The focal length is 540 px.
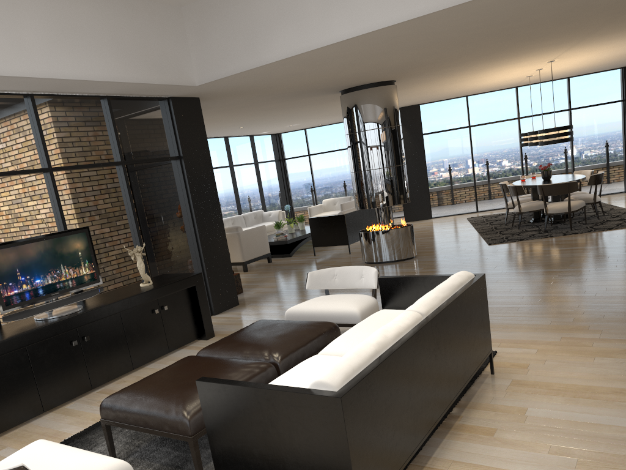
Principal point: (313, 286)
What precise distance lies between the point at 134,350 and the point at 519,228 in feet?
23.6

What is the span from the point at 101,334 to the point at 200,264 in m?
2.13

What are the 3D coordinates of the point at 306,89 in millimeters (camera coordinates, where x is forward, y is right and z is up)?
(7632, -91, 2785)

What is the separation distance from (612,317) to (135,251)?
452 centimetres

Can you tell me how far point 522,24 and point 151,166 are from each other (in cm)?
431

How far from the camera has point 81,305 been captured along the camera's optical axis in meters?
5.09

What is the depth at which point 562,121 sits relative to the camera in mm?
12323

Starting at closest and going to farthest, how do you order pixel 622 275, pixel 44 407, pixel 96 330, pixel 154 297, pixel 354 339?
pixel 354 339
pixel 44 407
pixel 96 330
pixel 154 297
pixel 622 275

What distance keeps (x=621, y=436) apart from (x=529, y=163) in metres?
11.0

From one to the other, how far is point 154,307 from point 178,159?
6.93ft

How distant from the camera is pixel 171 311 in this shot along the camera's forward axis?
5632mm

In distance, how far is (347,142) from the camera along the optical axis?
8.50 metres

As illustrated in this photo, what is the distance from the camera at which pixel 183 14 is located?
232 inches

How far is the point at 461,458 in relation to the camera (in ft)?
9.56

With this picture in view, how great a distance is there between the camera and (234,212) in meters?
13.4

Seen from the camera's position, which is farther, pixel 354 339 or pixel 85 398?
pixel 85 398

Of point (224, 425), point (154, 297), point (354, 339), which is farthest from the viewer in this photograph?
point (154, 297)

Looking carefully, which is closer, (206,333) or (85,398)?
(85,398)

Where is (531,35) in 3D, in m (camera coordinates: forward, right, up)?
(6.25, 2.53, 2.91)

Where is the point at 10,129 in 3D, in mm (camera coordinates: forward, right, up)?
(4972, -2791, 1448)

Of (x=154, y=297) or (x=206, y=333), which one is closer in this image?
(x=154, y=297)

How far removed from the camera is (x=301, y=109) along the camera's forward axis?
391 inches

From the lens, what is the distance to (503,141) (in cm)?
1266
